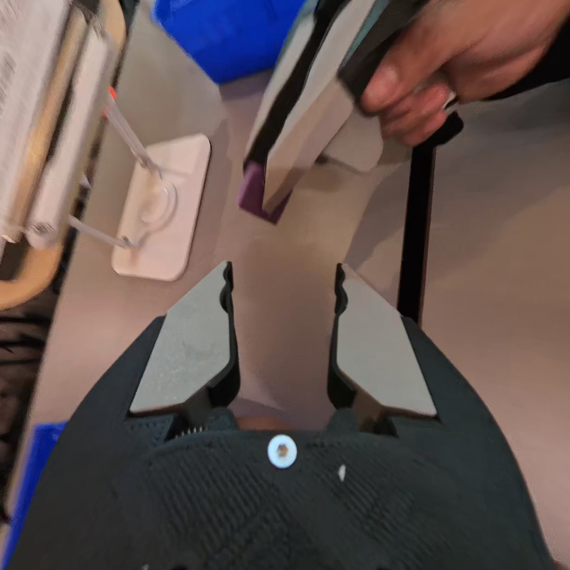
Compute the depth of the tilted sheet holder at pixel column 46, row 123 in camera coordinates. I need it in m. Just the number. 0.207
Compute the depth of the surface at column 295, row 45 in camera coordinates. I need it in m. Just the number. 0.135
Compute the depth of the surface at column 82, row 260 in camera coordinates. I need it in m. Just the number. 0.446
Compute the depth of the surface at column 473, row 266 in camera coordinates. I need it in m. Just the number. 0.198
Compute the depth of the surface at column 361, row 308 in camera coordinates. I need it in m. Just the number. 0.095
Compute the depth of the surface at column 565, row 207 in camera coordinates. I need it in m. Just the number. 0.180
